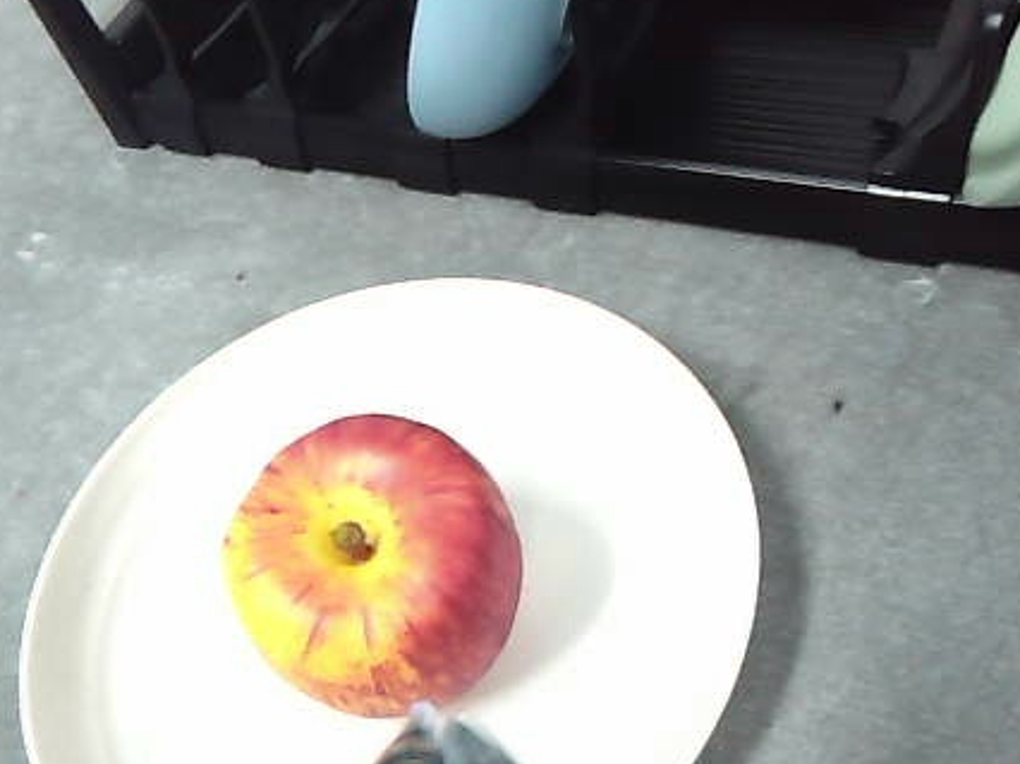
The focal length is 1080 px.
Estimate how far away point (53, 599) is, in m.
0.309
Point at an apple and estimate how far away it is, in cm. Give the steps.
Location: (372, 564)
Edge pixels: (254, 482), (501, 647)
Size in the image = sqrt((501 - 254)^2 + (647 - 482)^2) = 297 px
Actual size ≈ 7.0 cm
Depth = focal length * actual size / size in the image = 1080 * 7.0 / 297 = 25.5 cm
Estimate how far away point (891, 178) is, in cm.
31.0
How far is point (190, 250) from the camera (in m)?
0.412
